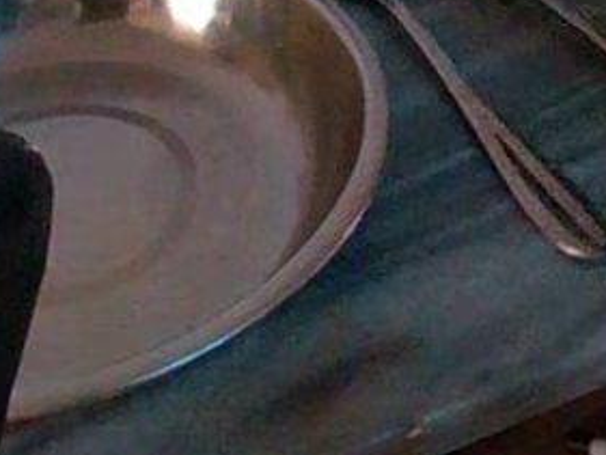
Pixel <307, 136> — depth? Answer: 8.5 in
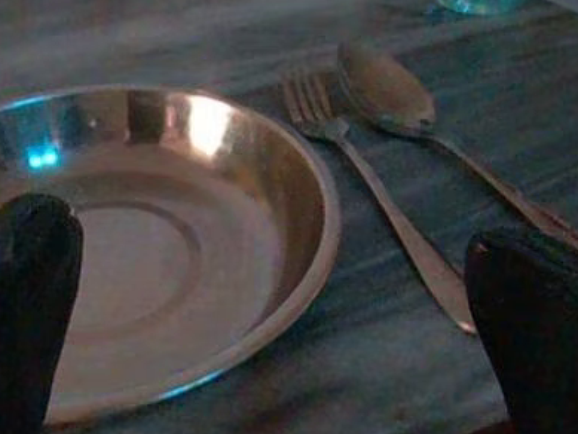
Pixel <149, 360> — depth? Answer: 6.8 in
